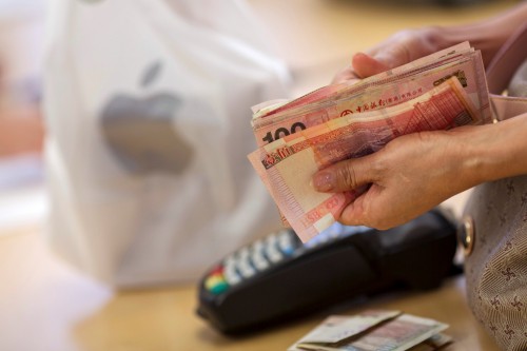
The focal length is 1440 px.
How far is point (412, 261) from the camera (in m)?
1.021
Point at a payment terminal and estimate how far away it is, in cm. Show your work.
Pixel: (324, 271)
Opposite edges: (199, 300), (454, 239)
Apparent size = sqrt((454 - 199)**2 + (300 - 239)**2) = 262 px
Physical size ~ 18.5 cm
Depth = focal length * physical size / apparent size = 1440 * 18.5 / 262 = 101.7 cm
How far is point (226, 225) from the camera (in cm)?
117.2
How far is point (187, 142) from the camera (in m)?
1.161
